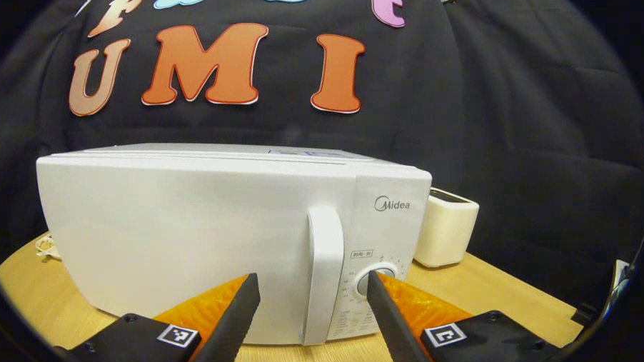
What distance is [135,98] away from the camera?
1.568 ft

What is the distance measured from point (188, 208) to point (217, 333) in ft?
0.333

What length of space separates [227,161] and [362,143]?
2.029ft

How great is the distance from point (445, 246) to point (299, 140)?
498mm

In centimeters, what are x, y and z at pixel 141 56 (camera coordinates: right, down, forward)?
(-56.0, -45.4, 44.4)

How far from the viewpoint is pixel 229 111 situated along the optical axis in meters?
0.580

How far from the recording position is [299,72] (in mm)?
612

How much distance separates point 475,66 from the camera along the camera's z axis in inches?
28.80

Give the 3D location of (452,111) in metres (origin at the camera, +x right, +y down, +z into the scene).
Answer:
(0.547, -0.326, 0.805)

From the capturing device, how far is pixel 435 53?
2.431 feet

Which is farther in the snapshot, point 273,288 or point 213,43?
point 213,43

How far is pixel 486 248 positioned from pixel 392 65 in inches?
33.85

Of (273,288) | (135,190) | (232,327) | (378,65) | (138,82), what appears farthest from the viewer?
(378,65)

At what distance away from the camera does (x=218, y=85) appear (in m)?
0.551

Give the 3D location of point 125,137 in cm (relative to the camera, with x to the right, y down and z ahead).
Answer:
(-60.2, -15.5, 49.9)

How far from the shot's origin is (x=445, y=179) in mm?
852

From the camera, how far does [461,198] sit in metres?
0.448

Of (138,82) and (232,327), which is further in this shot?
(138,82)

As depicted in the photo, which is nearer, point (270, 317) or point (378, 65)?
point (270, 317)

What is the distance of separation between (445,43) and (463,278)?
1049 millimetres

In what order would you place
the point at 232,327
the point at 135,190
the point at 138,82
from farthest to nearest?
the point at 138,82 → the point at 135,190 → the point at 232,327

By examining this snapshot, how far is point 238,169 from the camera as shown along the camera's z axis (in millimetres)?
143

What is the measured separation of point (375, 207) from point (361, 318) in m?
0.135
